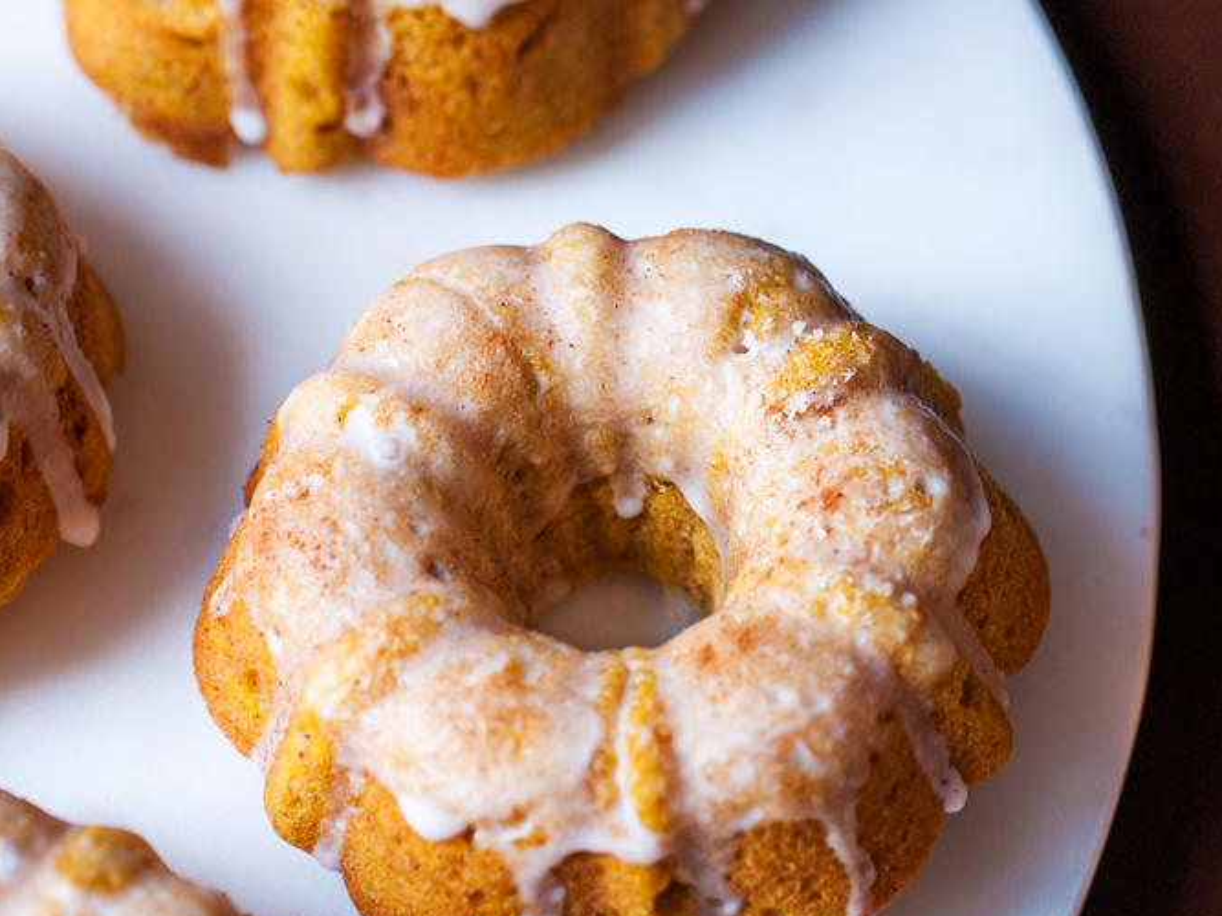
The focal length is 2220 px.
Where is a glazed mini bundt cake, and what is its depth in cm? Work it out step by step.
Pixel: (563, 497)
Edges: (196, 643), (1047, 577)
Apparent size = √((1047 - 196)² + (643 - 577)²) = 854 px
True size ≈ 9.9 cm
Depth = focal length · true size / apparent size = 2220 · 9.9 / 854 = 25.7 cm
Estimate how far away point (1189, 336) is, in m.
0.34
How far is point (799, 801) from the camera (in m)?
0.25
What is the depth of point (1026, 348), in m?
0.31
